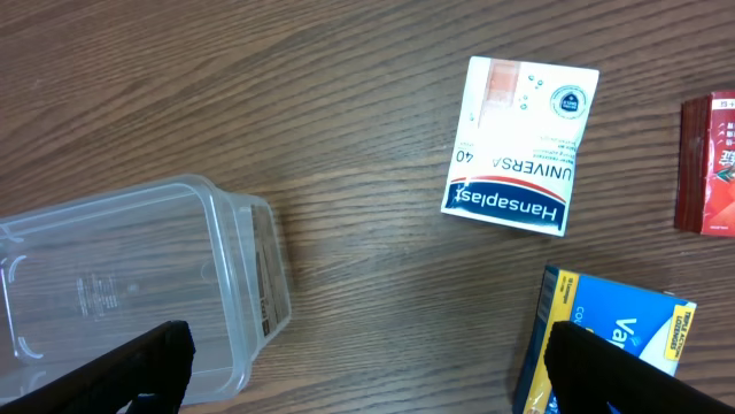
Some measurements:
how far till the fingertips are even with the red box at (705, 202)
Answer in a sentence. I'd say 5.4 inches.
From the wrist camera, does the red box show up left or right of the gripper? Tell me briefly. Right.
